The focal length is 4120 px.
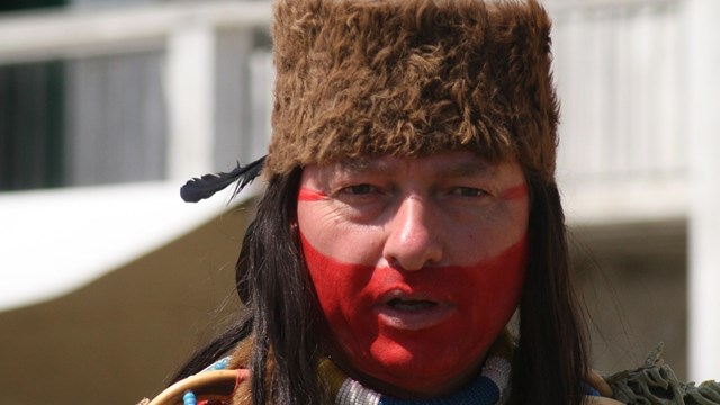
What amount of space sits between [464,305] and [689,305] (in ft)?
35.0

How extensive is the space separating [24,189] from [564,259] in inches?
423

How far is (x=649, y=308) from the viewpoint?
1822cm

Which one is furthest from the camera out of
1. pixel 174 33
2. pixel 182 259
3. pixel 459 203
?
pixel 174 33

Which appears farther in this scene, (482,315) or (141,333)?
(141,333)

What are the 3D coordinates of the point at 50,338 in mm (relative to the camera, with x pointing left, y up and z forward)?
(1052, -460, 13992)

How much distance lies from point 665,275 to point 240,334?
36.8ft

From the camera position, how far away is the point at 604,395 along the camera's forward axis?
24.7 ft

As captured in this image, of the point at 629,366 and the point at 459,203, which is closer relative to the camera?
the point at 459,203

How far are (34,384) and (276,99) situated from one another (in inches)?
270

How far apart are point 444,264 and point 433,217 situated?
0.29ft

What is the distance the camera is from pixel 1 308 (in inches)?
550

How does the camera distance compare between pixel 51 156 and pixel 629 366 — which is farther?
pixel 51 156

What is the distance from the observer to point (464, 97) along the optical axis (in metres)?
7.11

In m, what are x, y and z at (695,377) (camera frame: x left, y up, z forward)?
(-1.33, -0.69, 16.31)

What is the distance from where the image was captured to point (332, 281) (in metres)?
7.13

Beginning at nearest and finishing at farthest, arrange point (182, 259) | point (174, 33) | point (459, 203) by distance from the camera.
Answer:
point (459, 203), point (182, 259), point (174, 33)

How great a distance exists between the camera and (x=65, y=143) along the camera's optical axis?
709 inches

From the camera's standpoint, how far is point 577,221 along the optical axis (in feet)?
54.1

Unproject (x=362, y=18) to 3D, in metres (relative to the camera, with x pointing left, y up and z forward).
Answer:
(0.00, 0.32, 7.12)

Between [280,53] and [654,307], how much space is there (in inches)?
436

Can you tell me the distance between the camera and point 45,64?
18.0 metres

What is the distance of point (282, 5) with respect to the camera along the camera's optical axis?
737cm
